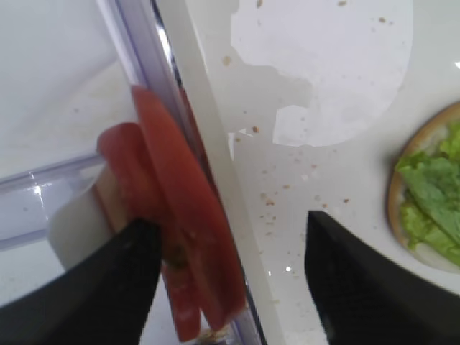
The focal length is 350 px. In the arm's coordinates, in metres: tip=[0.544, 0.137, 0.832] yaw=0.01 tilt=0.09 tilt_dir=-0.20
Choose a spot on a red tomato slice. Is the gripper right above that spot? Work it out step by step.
Red tomato slice: pixel (195, 206)
Where the gripper would land: (233, 236)
Gap right in the image ~ -0.012 m
Gap up in the image ~ 0.021 m
Image right, in the arm's axes = (cos(yaw), sin(yaw)) = (cos(0.01), sin(0.01)) = (1.000, 0.010)
Image up, in the arm's axes = (-sin(yaw), cos(yaw)) = (-0.010, 1.000)
Move = gap right * image right + gap up * image up = -0.012 * (1.000, 0.010) + 0.021 * (-0.010, 1.000) = (-0.012, 0.021) m
Target = tip + move = (0.544, 0.137) + (-0.012, 0.021) = (0.532, 0.158) m
Length of the move = sqrt((-0.012)**2 + 0.021**2) = 0.024 m
Lined up (within 0.02 m)? 0.024 >= 0.02, so no
